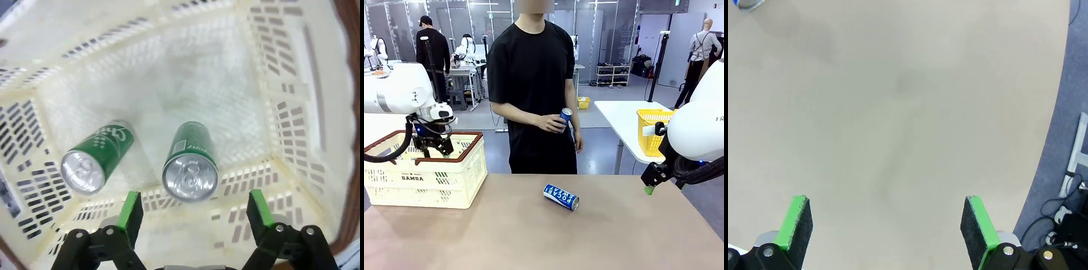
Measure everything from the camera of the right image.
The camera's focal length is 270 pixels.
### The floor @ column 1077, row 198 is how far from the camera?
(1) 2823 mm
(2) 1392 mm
2

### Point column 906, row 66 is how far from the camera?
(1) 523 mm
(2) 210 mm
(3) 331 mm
3

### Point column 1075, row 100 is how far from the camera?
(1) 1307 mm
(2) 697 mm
1

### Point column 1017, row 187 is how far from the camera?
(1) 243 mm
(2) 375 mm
2

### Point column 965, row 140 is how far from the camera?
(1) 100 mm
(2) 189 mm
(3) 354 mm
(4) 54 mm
3

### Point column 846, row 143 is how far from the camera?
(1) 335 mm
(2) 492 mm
1

